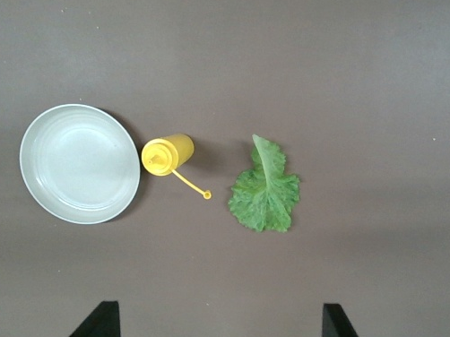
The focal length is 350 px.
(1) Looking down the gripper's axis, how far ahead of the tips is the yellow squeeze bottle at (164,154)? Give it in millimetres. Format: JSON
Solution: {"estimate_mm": 275}
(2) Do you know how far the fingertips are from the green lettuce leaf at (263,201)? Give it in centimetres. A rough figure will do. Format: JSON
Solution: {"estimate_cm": 41}
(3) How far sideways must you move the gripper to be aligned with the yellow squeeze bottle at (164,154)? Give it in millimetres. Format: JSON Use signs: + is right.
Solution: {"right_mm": -88}
